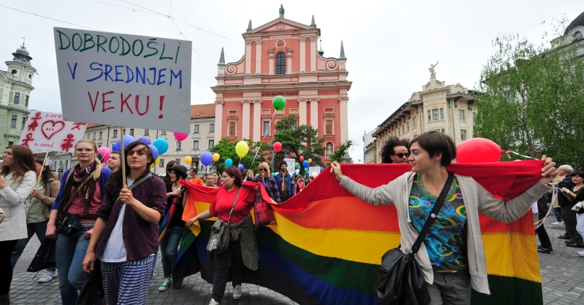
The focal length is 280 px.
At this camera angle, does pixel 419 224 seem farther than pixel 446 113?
No

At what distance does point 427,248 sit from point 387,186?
513mm

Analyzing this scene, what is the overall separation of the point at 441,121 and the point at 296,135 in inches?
790

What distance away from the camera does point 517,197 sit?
199 centimetres

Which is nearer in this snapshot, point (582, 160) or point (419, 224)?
point (419, 224)

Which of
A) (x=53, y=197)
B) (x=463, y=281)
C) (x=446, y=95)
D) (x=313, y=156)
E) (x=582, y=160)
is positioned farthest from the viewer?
(x=446, y=95)

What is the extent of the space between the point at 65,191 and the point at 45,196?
5.49ft

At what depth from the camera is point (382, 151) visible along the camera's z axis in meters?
3.68

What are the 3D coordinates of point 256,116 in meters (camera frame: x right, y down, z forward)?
(-4.83, -4.91, 38.09)

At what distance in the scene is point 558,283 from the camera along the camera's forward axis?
178 inches

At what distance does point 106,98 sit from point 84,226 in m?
1.48

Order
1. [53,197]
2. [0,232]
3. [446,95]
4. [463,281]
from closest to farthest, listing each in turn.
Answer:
[463,281] → [0,232] → [53,197] → [446,95]

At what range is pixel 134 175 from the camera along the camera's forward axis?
8.20 ft

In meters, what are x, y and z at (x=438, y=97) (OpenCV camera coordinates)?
(19.19, -7.14, 36.84)

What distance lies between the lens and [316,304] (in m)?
2.83

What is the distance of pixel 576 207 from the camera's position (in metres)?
6.21

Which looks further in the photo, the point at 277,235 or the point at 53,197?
the point at 53,197

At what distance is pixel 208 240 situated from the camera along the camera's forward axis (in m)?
4.29

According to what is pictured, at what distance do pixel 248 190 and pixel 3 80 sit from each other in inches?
2525

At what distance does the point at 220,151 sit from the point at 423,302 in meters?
29.2

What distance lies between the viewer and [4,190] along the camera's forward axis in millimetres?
2996

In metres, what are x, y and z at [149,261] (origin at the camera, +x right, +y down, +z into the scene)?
(-1.22, 0.94, 2.42)

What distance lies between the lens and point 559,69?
62.8ft
